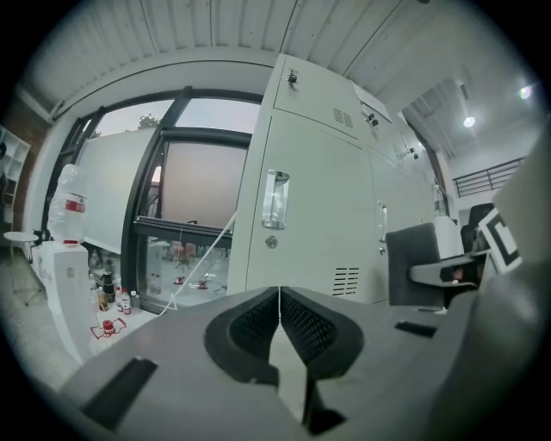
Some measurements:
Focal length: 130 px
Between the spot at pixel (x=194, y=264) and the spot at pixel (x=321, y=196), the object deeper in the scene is the spot at pixel (x=194, y=264).
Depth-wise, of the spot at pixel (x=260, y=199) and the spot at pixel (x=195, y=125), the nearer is the spot at pixel (x=260, y=199).
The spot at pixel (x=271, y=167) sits 232mm from the camera.
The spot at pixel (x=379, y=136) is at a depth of 345mm.
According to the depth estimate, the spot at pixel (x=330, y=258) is 240mm from the camera.
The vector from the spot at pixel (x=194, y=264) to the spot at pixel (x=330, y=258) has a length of 1358mm.
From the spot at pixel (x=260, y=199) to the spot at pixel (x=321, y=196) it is 122mm.
